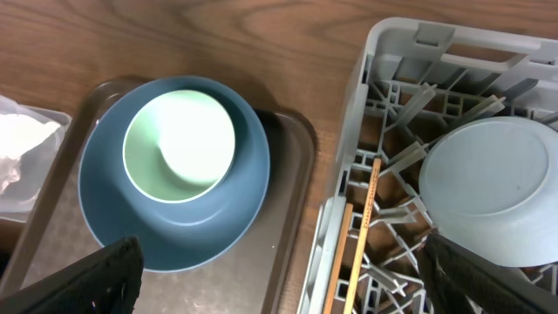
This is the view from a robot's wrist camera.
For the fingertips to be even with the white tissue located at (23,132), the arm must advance 24.1 cm.
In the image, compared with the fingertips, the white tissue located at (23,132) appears higher.
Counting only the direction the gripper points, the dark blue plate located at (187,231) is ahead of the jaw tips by 17.7 cm.
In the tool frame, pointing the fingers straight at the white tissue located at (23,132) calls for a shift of 30.3 cm to the left and 4.2 cm down.
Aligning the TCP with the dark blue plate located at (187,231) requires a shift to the left.
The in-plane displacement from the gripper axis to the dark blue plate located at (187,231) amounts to 10.0 cm to the left and 13.5 cm down.
